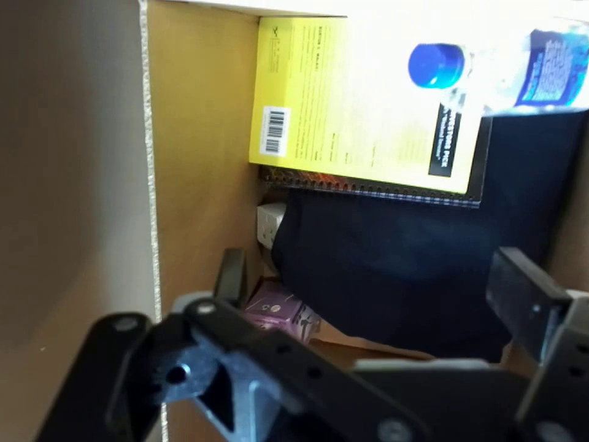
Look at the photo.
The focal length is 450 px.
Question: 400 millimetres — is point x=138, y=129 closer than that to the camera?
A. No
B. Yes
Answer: B

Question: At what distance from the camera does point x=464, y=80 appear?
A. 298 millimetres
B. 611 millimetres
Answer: A

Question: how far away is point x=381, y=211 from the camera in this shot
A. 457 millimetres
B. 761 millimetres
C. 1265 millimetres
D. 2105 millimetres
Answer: A

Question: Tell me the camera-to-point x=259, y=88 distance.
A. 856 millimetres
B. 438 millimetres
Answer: B

